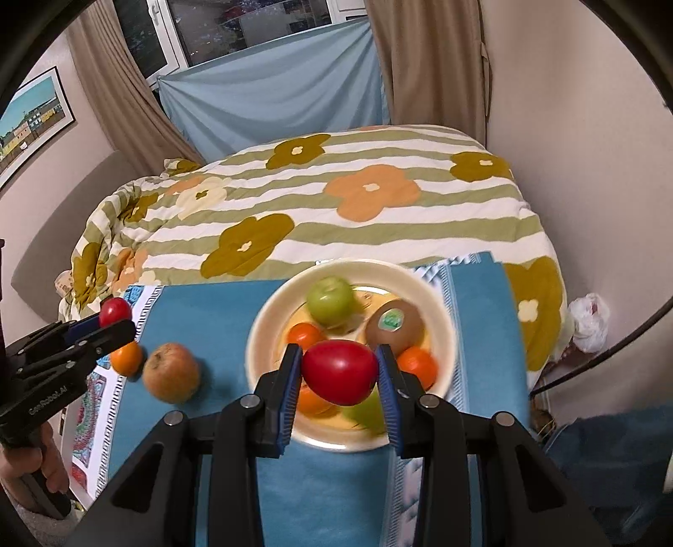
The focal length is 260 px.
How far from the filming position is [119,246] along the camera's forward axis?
0.813 metres

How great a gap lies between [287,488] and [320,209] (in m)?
0.673

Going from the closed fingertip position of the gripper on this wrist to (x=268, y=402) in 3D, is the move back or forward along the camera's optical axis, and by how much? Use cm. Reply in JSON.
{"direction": "back", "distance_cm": 5.5}

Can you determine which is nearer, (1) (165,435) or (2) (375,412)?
(1) (165,435)

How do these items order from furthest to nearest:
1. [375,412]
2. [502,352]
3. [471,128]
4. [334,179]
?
1. [471,128]
2. [334,179]
3. [502,352]
4. [375,412]

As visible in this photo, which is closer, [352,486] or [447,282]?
[352,486]

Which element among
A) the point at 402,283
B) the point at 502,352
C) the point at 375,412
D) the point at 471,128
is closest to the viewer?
the point at 375,412

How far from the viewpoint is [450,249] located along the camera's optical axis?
540 millimetres

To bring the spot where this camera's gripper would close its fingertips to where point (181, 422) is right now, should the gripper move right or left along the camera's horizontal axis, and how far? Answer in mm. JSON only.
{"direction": "left", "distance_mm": 47}

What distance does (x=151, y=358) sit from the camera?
236 millimetres

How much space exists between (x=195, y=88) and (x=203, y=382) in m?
1.625

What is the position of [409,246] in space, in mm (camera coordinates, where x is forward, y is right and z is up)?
(580, 170, 96)

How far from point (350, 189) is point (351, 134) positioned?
1.369 feet

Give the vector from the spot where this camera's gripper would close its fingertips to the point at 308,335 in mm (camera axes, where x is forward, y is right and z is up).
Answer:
(114, -28, -9)

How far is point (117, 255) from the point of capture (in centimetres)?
79.4

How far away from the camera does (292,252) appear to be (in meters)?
0.631

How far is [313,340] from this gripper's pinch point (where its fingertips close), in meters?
0.116

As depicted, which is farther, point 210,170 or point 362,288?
point 210,170

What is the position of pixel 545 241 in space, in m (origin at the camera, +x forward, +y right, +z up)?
(0.458, 0.498, 0.111)

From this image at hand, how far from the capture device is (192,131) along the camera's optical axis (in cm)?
123.6

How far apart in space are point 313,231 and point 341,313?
46.4 centimetres

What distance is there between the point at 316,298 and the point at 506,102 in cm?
117.6

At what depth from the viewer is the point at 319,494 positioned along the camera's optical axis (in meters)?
0.180

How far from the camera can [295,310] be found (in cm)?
29.4

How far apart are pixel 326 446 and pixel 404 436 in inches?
5.77

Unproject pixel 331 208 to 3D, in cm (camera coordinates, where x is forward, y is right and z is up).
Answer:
(71.5, -1.6, 22.8)

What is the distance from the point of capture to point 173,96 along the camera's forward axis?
1.010 meters
